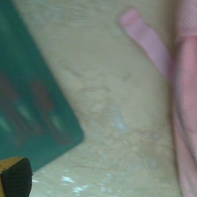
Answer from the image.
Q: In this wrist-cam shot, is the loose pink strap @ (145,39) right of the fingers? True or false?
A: True.
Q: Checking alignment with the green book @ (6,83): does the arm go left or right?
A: Left.
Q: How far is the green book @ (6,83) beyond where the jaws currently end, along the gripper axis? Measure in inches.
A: ~3.6 inches.
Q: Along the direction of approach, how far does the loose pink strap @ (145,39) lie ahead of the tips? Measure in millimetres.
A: ~181 millimetres.
